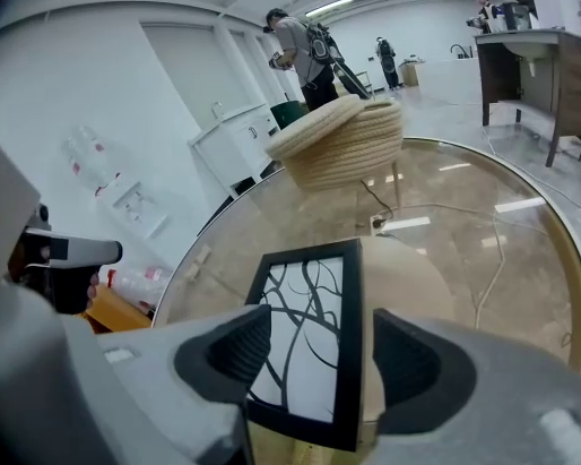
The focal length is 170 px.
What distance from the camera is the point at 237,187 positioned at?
2058 mm

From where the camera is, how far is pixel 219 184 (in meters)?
1.845

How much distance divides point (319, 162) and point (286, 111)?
2.596m

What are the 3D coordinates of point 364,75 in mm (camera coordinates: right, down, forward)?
(1361, -3142, 2429)

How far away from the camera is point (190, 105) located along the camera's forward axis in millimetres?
1619

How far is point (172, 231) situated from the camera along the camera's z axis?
1.124m

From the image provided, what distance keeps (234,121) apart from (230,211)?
1442 millimetres

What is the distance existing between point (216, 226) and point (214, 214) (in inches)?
58.02

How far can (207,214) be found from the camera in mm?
1693

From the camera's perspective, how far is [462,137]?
81.2cm

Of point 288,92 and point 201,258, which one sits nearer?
point 201,258

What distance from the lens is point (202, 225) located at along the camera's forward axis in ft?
5.396

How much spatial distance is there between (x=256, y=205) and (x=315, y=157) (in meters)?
0.280

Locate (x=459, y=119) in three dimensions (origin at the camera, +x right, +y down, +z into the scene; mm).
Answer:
(1640, -1133, 997)

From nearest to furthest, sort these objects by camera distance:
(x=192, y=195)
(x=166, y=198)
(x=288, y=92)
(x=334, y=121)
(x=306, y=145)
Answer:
(x=334, y=121)
(x=306, y=145)
(x=166, y=198)
(x=192, y=195)
(x=288, y=92)

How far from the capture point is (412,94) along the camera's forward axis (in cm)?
230.9

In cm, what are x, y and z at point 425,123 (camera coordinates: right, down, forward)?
(133.6, -110.9, 121.7)

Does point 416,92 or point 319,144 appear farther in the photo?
point 416,92

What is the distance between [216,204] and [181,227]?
66.0 cm

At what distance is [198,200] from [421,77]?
3.947 metres

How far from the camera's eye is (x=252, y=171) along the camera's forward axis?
1.624 metres

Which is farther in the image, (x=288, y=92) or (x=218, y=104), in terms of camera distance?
(x=288, y=92)

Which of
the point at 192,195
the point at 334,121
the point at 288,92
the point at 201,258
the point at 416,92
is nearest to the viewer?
the point at 334,121
